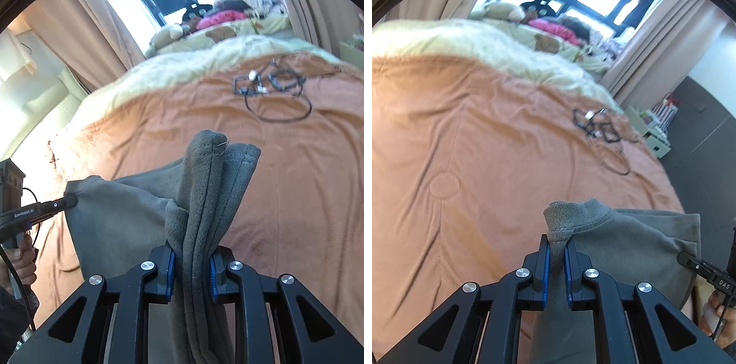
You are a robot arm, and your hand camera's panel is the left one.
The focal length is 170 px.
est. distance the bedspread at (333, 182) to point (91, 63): 70.7 inches.
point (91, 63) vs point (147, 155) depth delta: 26.2 inches.
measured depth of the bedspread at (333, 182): 7.8 inches.
